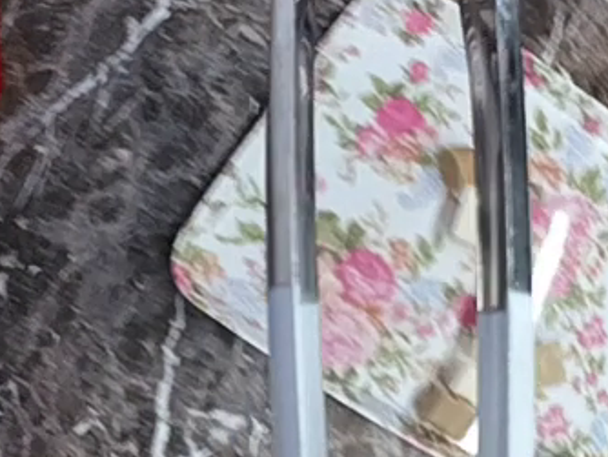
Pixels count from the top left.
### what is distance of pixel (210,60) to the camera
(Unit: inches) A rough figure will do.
13 in

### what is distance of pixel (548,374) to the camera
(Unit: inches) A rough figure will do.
12 in

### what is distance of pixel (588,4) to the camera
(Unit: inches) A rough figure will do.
14 in

